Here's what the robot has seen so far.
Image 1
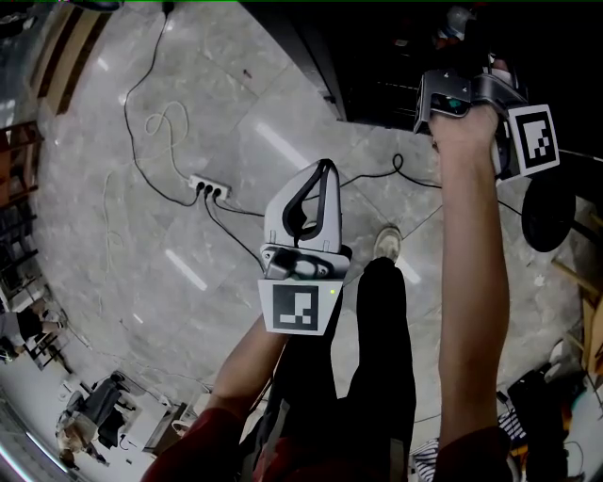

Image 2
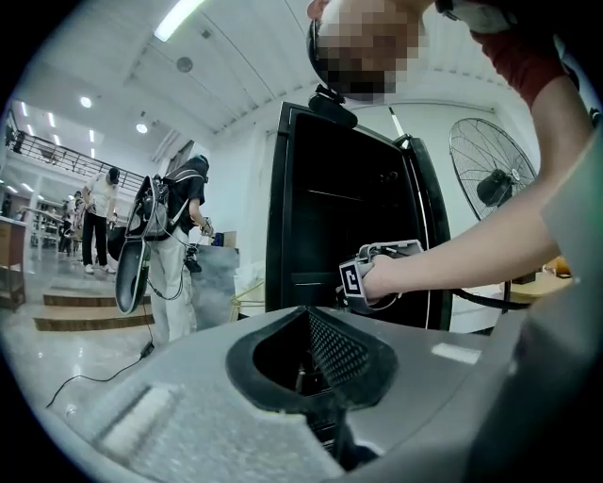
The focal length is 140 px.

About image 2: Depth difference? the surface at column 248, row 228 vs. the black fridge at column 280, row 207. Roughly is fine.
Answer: Around 1.3 m, I think.
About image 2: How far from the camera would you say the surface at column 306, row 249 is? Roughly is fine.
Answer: About 0.5 m from the camera.
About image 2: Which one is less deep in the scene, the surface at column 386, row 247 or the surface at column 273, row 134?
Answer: The surface at column 386, row 247, by the look of it.
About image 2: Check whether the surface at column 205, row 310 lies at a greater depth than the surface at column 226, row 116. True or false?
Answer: false
